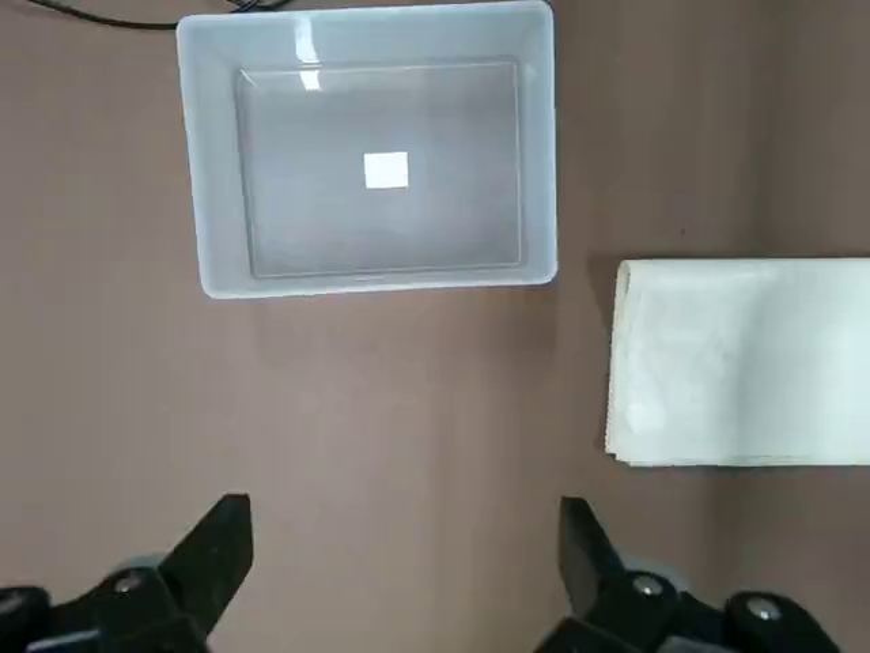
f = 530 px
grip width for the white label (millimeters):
47
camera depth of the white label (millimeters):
565
